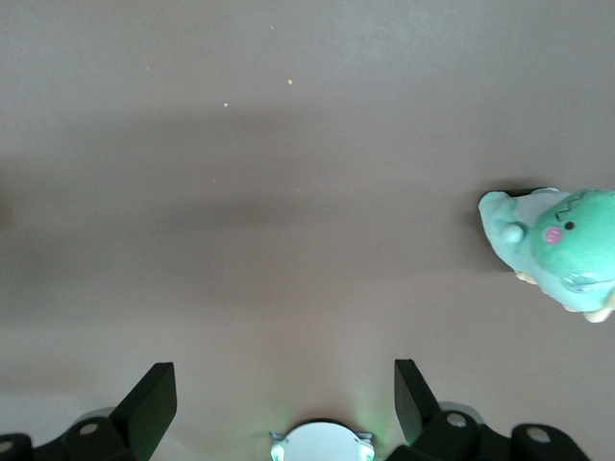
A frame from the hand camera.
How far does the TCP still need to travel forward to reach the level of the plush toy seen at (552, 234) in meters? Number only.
0.199
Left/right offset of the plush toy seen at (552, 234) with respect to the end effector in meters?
right 0.249
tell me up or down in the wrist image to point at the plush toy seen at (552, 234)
up
